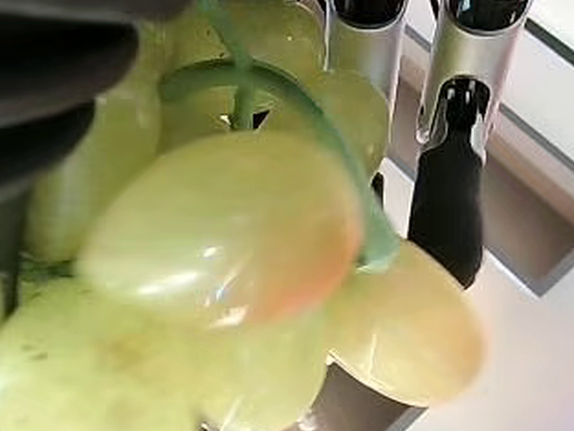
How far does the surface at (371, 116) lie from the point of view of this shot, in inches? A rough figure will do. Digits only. 5
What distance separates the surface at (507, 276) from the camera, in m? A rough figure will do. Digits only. 1.28
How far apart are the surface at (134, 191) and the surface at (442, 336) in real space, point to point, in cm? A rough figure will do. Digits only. 5
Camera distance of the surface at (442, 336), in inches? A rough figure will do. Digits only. 4
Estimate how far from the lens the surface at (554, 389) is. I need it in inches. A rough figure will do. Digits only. 47
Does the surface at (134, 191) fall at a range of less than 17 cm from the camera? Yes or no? yes
